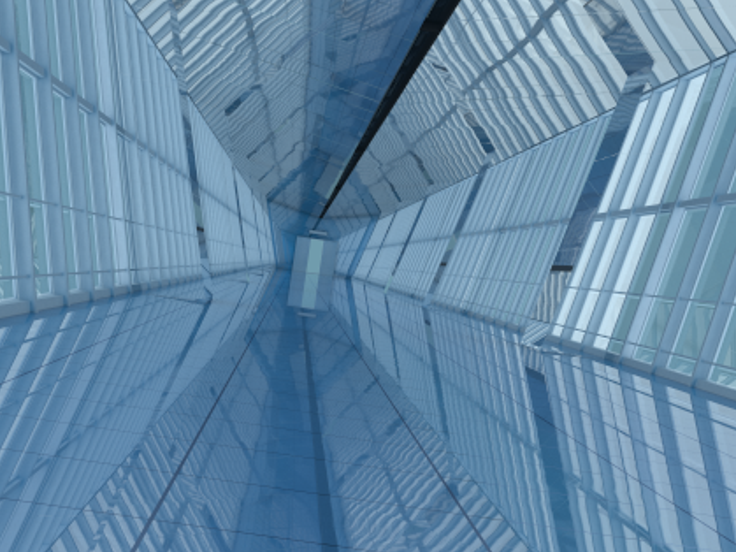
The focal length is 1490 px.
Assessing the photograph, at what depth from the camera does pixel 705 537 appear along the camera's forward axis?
20.0 ft

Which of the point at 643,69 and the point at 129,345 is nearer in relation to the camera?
the point at 129,345

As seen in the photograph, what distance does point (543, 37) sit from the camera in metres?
19.3

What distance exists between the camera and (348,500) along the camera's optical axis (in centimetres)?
568

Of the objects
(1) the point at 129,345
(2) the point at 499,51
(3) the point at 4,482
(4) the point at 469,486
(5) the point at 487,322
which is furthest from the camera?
(5) the point at 487,322

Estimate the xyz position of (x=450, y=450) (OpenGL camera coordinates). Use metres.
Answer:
(0.39, -0.76, -7.74)

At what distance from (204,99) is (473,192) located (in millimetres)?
8058

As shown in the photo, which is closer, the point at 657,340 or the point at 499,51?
the point at 499,51

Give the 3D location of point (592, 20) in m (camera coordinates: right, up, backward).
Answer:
(2.71, 2.93, -17.99)

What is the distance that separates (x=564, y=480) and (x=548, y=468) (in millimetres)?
399

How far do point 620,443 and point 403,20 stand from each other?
370 inches

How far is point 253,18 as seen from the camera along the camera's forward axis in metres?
22.2

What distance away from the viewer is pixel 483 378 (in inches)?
549

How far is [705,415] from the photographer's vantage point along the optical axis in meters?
13.3

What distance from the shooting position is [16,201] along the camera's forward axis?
14.0 meters

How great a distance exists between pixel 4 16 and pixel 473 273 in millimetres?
28702

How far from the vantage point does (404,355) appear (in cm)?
1584

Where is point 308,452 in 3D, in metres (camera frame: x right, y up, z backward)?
(-0.25, -0.68, -6.84)

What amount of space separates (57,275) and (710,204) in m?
8.89

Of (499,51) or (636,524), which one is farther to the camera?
(499,51)

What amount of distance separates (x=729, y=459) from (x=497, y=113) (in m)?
21.3

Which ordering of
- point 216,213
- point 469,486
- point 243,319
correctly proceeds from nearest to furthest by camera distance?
point 469,486, point 243,319, point 216,213

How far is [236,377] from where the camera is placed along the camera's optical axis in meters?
10.2
